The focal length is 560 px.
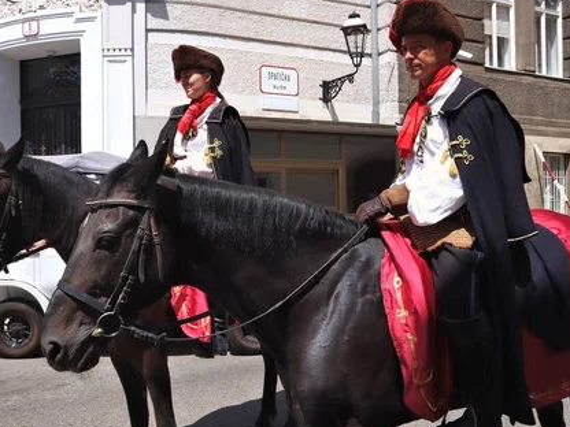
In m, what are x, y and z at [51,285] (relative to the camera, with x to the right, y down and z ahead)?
(-2.85, 0.88, 6.67)

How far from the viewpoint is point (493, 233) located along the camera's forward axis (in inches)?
89.2

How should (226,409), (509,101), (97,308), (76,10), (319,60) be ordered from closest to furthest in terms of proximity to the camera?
(97,308)
(226,409)
(76,10)
(319,60)
(509,101)

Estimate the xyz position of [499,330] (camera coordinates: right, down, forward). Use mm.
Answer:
(874, 479, 2325)

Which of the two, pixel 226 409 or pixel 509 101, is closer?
pixel 226 409

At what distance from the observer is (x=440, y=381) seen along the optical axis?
2.29m

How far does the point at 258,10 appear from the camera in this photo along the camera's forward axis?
37.3ft

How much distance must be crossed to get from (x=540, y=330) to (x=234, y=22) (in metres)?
9.80

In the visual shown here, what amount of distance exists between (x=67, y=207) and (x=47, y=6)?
8.44 metres

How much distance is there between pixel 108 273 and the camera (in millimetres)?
2089

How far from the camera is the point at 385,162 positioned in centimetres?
1270

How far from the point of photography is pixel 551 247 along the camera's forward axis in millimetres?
2837

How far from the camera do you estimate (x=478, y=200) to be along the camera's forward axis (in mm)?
2272

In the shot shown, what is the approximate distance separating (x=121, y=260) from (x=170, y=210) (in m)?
0.28

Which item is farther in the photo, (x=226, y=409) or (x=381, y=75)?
(x=381, y=75)

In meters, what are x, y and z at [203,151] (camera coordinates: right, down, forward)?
(-0.57, -0.43, 3.88)

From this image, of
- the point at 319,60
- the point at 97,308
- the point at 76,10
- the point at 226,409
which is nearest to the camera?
the point at 97,308

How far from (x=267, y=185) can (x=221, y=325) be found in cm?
813

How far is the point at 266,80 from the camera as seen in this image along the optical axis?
1143 centimetres

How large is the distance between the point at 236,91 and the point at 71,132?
337cm

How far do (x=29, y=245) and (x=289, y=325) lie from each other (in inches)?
81.2

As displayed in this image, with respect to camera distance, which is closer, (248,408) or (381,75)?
(248,408)

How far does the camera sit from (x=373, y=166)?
496 inches
